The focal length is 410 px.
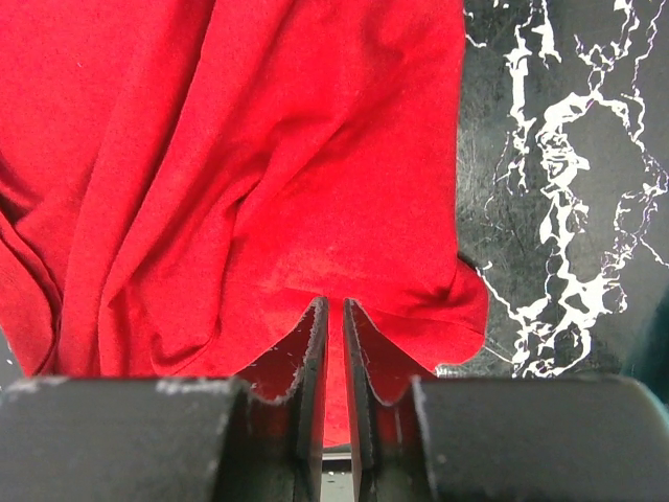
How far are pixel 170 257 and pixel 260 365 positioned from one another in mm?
205

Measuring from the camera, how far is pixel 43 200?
0.276 meters

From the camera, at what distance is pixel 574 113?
0.742 feet

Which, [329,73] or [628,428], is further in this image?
[329,73]

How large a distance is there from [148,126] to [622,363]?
334 millimetres

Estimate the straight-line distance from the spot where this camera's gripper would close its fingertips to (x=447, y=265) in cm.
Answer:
11.5

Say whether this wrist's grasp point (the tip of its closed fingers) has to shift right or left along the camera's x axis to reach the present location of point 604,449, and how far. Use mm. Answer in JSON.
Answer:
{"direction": "right", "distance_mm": 22}

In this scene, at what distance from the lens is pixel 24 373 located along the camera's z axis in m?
0.334

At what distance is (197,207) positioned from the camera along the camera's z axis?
26.1cm

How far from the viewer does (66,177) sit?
0.269m

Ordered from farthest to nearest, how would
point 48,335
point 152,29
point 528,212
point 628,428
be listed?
point 48,335 > point 528,212 > point 152,29 > point 628,428

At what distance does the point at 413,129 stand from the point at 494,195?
2.58 inches

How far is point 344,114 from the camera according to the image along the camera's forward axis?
217 millimetres

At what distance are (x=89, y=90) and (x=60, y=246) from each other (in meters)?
0.112

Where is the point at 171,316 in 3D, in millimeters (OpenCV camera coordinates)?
(-115, 42, 281)

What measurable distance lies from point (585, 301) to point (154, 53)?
0.293 meters

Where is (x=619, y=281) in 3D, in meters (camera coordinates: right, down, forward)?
(0.175, 0.016, 0.252)

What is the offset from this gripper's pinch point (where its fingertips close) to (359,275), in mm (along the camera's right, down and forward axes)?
(15, -6, 115)

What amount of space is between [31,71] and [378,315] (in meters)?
0.273

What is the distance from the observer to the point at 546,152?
23.5 centimetres

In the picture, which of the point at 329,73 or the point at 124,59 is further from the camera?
the point at 124,59

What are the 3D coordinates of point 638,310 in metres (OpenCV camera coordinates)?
(0.190, 0.035, 0.257)

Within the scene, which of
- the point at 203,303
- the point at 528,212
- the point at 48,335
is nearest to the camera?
the point at 528,212

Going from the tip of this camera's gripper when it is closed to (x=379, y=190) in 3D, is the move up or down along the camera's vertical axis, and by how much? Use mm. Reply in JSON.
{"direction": "up", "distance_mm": 57}

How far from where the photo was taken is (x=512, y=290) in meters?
0.264

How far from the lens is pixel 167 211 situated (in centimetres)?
24.5
